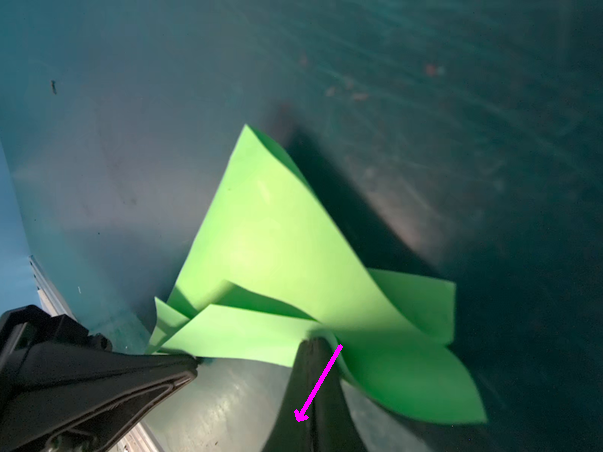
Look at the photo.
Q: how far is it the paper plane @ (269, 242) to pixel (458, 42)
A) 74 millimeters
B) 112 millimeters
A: A
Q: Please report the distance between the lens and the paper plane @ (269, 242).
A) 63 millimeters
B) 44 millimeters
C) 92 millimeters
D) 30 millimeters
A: C
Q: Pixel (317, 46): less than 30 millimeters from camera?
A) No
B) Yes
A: A
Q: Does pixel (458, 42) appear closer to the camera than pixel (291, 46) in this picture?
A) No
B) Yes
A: B
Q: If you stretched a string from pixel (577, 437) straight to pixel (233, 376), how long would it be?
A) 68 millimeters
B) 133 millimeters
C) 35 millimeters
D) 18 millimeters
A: B
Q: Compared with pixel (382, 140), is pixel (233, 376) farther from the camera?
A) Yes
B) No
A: A
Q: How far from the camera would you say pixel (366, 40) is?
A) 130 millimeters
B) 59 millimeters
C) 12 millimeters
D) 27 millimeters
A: B
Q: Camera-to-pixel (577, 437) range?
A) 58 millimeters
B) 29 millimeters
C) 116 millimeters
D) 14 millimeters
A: A
